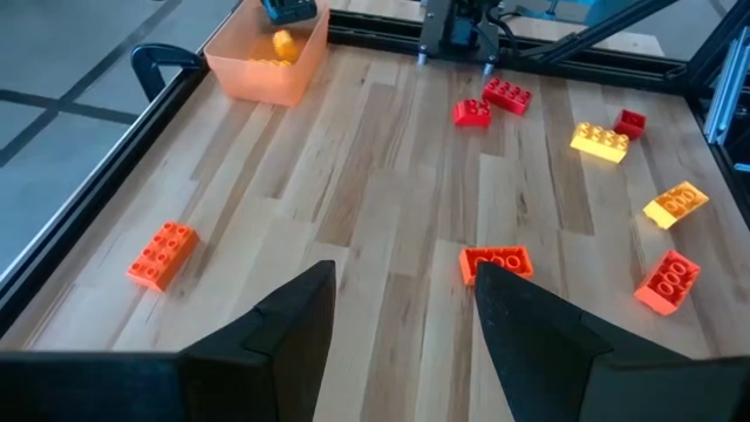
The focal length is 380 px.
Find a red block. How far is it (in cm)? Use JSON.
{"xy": [504, 94], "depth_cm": 53.6}
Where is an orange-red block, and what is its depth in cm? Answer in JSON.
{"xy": [168, 251], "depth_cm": 36.4}
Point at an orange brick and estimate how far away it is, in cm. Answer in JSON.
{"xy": [509, 257], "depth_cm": 37.6}
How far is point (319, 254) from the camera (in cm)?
39.2
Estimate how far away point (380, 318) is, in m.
0.355
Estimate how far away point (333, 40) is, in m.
0.621
